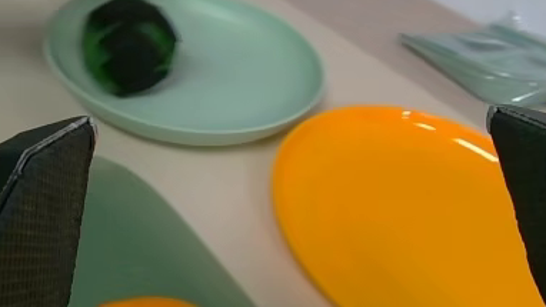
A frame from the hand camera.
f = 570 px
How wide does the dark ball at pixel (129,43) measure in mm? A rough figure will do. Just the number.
62
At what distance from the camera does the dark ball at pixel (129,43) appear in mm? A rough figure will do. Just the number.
377
